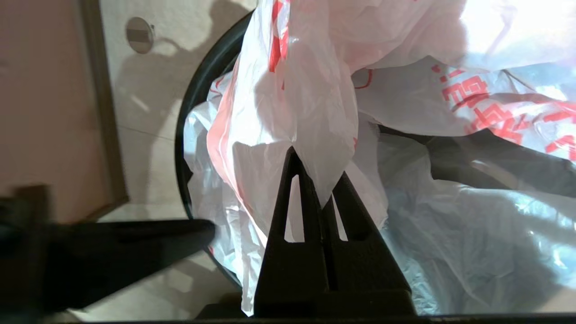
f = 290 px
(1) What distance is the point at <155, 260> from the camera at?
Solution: Its depth is about 15.2 centimetres.
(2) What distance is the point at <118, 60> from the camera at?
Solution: Its depth is about 54.2 centimetres.
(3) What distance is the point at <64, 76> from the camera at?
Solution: Its depth is about 49.3 centimetres.
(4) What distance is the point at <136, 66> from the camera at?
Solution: Its depth is about 53.2 centimetres.
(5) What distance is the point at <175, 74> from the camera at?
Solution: Its depth is about 51.0 centimetres.
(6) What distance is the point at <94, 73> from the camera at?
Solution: Its depth is about 53.8 centimetres.
